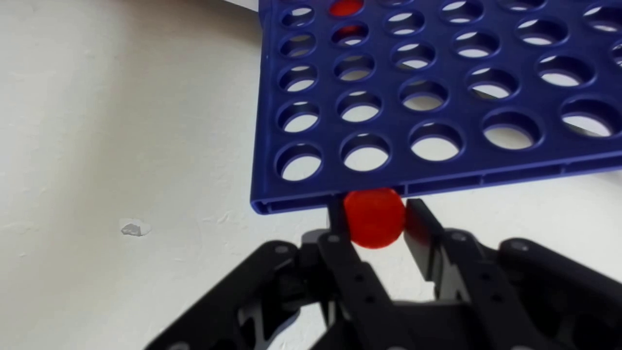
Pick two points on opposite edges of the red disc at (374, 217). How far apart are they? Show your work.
Real size ≈ 2.7 cm
Endpoints: (372, 189), (378, 248)
Size in pixels = √((378 − 372)² + (248 − 189)²) = 59 px
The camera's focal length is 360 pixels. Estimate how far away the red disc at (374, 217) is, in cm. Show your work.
Depth = focal length × real size ÷ size in pixels = 360 × 2.7 ÷ 59 = 16.5 cm
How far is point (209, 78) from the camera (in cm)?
36.3
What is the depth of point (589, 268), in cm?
10.9
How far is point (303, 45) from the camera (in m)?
0.239
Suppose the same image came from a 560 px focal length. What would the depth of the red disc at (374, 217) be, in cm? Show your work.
Depth = focal length × real size ÷ size in pixels = 560 × 2.7 ÷ 59 = 25.6 cm
